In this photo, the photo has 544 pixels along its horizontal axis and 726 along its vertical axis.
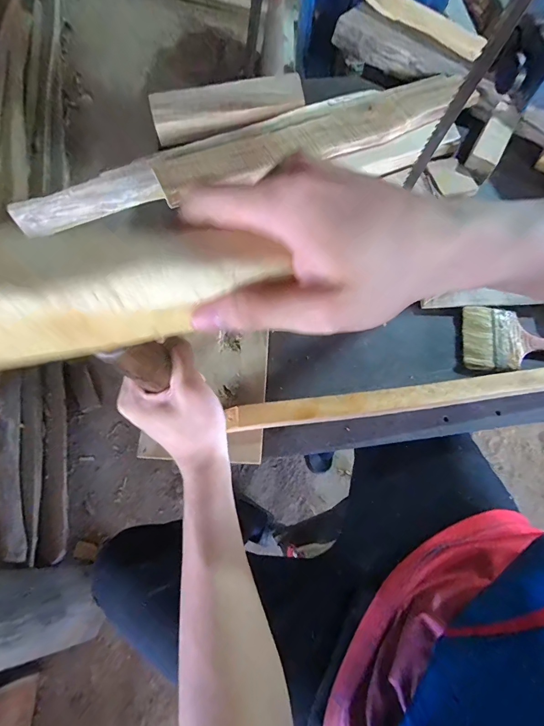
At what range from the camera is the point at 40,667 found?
36.93 inches

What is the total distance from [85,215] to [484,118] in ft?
2.21

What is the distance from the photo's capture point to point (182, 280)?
16.2 cm

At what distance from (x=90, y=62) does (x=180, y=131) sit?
1690 mm

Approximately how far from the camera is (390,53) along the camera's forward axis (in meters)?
0.62

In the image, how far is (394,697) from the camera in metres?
0.33

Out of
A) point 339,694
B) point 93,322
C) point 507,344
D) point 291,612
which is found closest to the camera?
point 93,322

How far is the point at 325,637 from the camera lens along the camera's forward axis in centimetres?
41.1

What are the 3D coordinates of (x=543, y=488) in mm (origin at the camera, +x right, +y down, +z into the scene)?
(846, 392, 1130)

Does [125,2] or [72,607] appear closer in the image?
[72,607]

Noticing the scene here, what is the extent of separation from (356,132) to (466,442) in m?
0.48

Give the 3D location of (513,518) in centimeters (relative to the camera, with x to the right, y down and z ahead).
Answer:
(28.3, 18.3, 42.5)

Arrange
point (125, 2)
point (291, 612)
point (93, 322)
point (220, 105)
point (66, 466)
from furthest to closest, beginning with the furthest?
point (125, 2), point (66, 466), point (220, 105), point (291, 612), point (93, 322)

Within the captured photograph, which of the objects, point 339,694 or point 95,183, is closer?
point 339,694

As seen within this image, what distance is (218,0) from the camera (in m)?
1.79

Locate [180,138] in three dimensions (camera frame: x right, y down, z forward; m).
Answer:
(-0.143, -0.351, 0.566)

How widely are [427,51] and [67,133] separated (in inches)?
56.16

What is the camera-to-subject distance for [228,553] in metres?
0.29

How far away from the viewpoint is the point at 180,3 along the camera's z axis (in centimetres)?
179.2

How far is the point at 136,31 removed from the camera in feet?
5.70

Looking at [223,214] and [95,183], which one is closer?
[223,214]

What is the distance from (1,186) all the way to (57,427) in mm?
800
